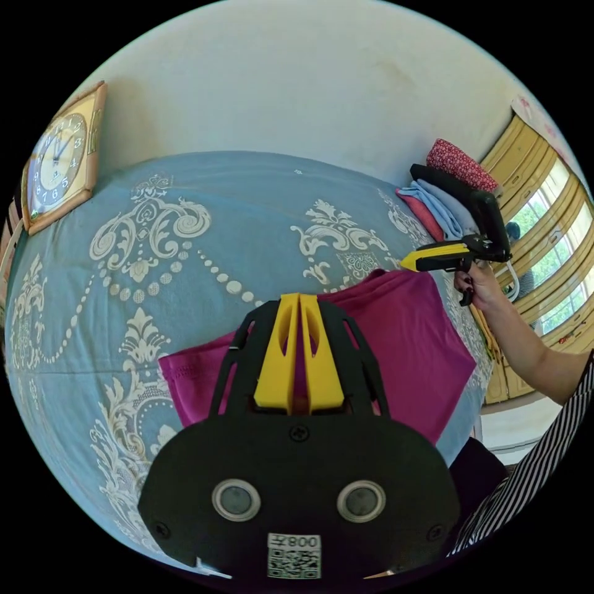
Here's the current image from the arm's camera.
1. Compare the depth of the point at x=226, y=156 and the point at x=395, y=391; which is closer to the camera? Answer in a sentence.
The point at x=395, y=391 is closer to the camera.
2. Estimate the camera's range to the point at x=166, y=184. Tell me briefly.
Roughly 31.5cm.
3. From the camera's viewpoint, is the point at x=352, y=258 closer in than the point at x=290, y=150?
Yes.
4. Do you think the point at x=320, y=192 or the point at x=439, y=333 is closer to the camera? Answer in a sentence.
It looks like the point at x=439, y=333 is nearer.
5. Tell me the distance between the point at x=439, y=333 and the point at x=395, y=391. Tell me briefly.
approx 23.5cm
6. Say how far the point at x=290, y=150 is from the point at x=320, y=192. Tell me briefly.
Around 30.1cm.
